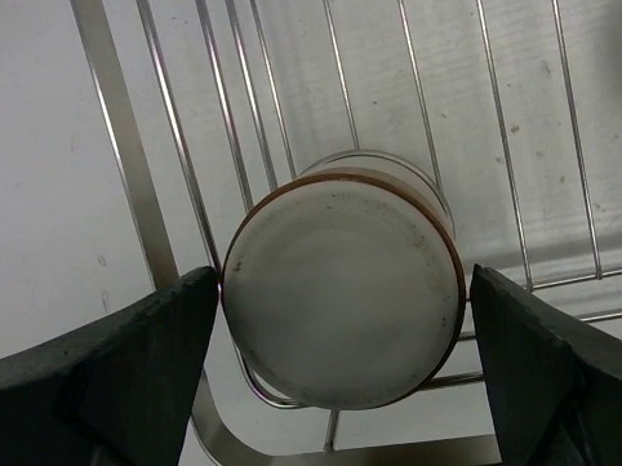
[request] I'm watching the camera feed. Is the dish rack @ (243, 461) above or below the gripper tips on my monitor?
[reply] Below
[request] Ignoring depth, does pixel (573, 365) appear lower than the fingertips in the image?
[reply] Yes
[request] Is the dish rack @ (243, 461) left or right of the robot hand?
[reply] Left
